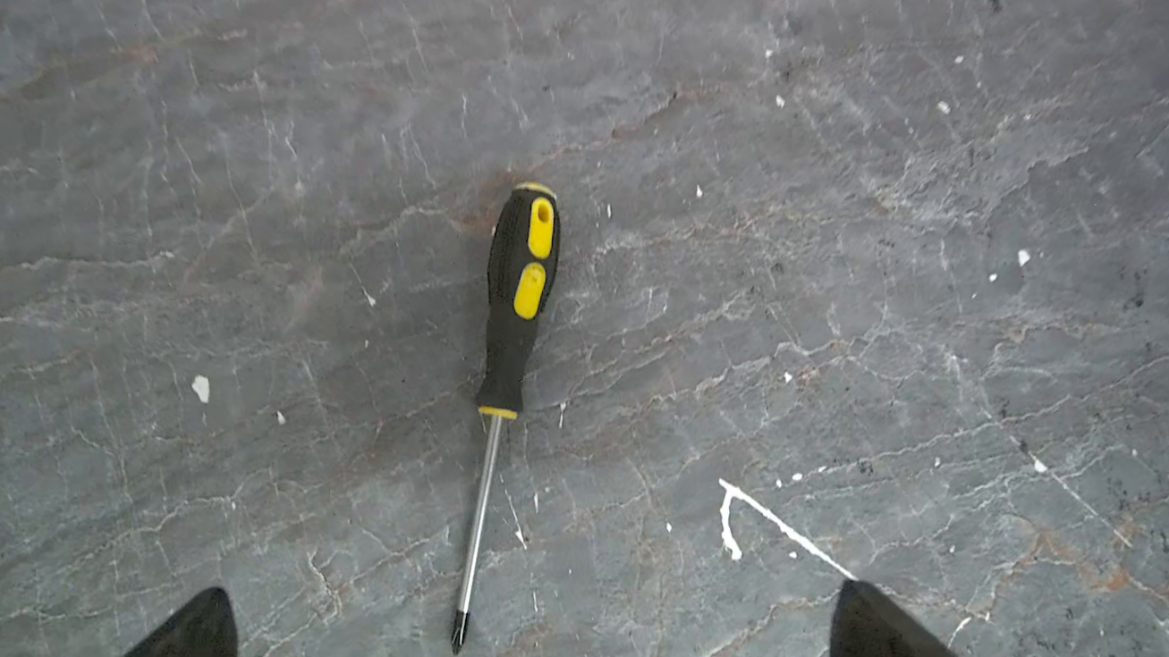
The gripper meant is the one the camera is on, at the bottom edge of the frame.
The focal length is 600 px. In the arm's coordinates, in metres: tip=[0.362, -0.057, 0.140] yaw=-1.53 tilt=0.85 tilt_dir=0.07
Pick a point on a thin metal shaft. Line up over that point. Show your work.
Thin metal shaft: at (461, 617)
Where the gripper would land: (542, 589)
Offset right in the picture ≈ -0.028 m
Offset up in the picture ≈ -0.008 m
Picture right, in the arm's axes = (cos(yaw), sin(yaw)) = (cos(-1.53), sin(-1.53)) = (0.041, -0.999)
Picture up, in the arm's axes = (-sin(yaw), cos(yaw)) = (0.999, 0.041)
Move = offset right * picture right + offset up * picture up = -0.028 * (0.041, -0.999) + (-0.008) * (0.999, 0.041) = (-0.009, 0.028) m
New position = tip + move = (0.362, -0.057) + (-0.009, 0.028) = (0.353, -0.029) m
Distance to move = sqrt((-0.009)^2 + 0.028^2) = 0.029 m
Lined up to begin with (within 0.02 m)? 0.029 >= 0.02, so no
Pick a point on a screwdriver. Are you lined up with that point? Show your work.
Screwdriver: at (528, 230)
Where the gripper would land: (542, 589)
Offset right in the picture ≈ -0.004 m
Offset up in the picture ≈ 0.115 m
Picture right, in the arm's axes = (cos(yaw), sin(yaw)) = (cos(-1.53), sin(-1.53)) = (0.041, -0.999)
Picture up, in the arm's axes = (-sin(yaw), cos(yaw)) = (0.999, 0.041)
Move = offset right * picture right + offset up * picture up = -0.004 * (0.041, -0.999) + 0.115 * (0.999, 0.041) = (0.115, 0.009) m
New position = tip + move = (0.362, -0.057) + (0.115, 0.009) = (0.477, -0.048) m
Distance to move = sqrt(0.115^2 + 0.009^2) = 0.115 m
Lined up (within 0.02 m)? 0.115 >= 0.02, so no
